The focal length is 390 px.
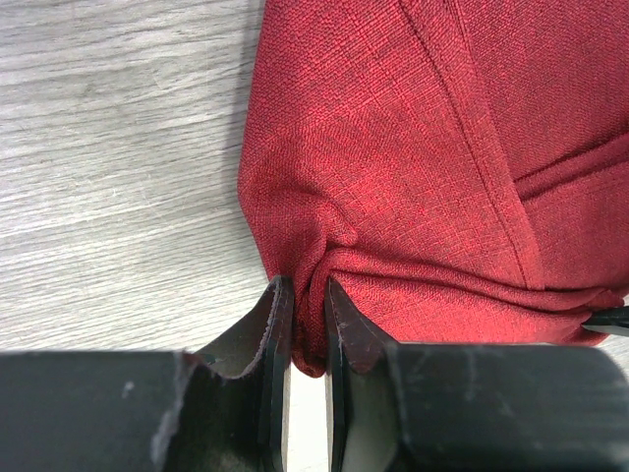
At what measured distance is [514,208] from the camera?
0.174 metres

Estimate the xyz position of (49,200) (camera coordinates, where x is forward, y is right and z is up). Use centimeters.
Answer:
(12.8, -8.9, 1.3)

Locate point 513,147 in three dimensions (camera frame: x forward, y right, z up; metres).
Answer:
(0.164, 0.085, 0.039)

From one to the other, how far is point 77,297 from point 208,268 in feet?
0.166

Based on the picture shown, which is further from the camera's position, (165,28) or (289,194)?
(289,194)

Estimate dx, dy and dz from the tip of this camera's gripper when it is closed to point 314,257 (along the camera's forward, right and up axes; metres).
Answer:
(0.000, 0.003, 0.011)

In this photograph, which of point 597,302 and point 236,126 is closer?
point 236,126

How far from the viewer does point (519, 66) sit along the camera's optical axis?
14.6 centimetres

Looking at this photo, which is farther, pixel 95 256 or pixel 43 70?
pixel 95 256

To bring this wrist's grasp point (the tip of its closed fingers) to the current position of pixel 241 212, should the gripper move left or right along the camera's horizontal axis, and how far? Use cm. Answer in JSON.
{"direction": "left", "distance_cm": 2.5}

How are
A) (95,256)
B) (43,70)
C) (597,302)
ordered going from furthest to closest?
1. (597,302)
2. (95,256)
3. (43,70)

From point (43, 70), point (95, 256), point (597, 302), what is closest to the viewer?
point (43, 70)

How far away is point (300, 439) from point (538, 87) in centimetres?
21.7

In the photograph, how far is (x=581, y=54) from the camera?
0.490ft

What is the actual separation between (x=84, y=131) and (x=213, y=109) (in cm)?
4.1

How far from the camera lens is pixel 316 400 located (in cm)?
21.4

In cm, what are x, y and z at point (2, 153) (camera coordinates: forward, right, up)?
(11.8, -9.7, 2.6)

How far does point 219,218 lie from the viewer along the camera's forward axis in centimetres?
14.6

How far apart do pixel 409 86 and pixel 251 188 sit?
6.7 centimetres

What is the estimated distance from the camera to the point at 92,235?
0.137 metres

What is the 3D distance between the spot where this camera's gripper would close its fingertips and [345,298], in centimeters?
3.5

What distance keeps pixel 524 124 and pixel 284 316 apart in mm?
131

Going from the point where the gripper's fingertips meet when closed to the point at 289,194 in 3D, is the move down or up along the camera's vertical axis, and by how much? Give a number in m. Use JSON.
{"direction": "up", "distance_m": 0.035}

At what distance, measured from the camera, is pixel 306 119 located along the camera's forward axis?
0.429 ft

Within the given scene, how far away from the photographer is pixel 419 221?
0.167 meters

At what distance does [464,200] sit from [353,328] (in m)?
0.102

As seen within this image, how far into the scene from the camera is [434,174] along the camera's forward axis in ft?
0.527
